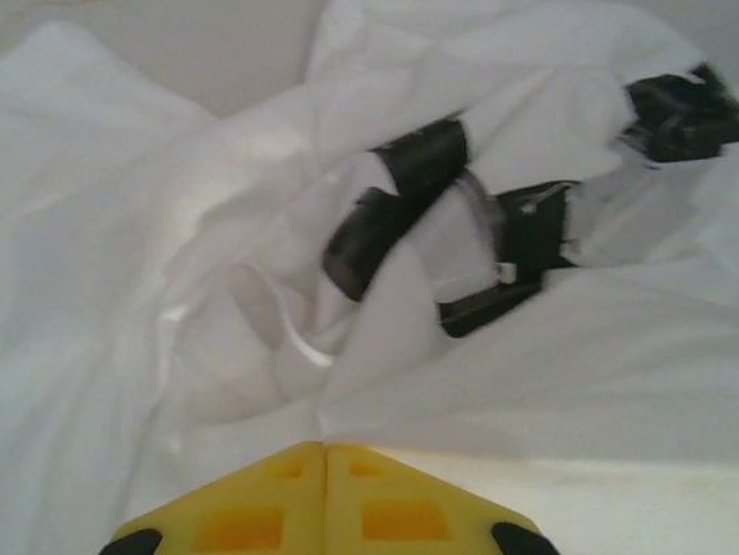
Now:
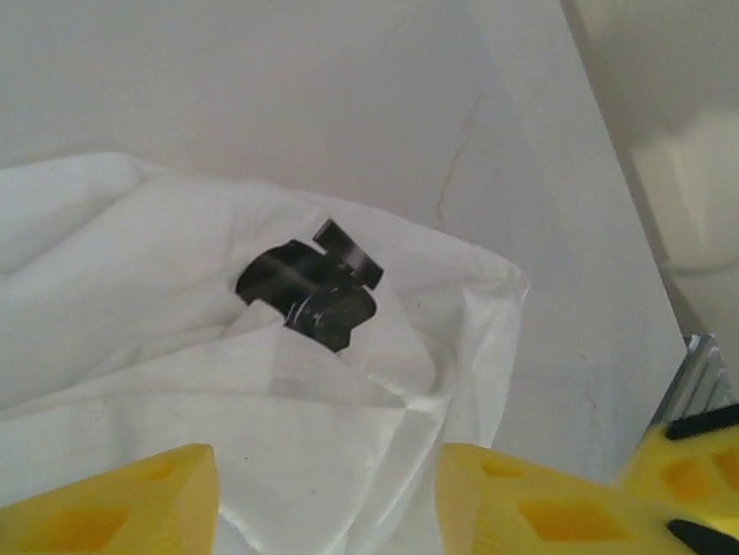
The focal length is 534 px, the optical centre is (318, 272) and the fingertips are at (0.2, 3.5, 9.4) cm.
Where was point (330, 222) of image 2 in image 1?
[703, 65]
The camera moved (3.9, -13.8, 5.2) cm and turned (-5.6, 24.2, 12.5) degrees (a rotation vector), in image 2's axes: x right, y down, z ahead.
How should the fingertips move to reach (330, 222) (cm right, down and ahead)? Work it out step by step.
Same point in image 1: (703, 65)
Lens distortion: small
Without the rotation = (703, 65) rotated by (5.6, -24.2, -12.5) degrees = (389, -5)
Parallax in y = -5 - 222 = -227 px
Pixels from centre = -5 - 272 = -277 px
Depth = (focal length * move down - pixels from centre * move ahead) / parallax = (534 * (-13.8) - (-277) * 5.2) / (-227) = (-7369.2 - (-1440.4)) / (-227) = -5928.8 / (-227) = 26.1 cm
Right of the camera = (x - centre x) * depth / focal length = (330 - 318) * 26.1 / 534 = 0.6 cm
Down from the camera = (y - centre y) * depth / focal length = (222 - 272) * 26.1 / 534 = -2.4 cm
Offset = (right, down, depth) - fingertips = (0.6, -2.4, 26.1) - (0.2, 3.5, 9.4) = (0.4, -5.9, 16.7) cm
Between the fingers? no
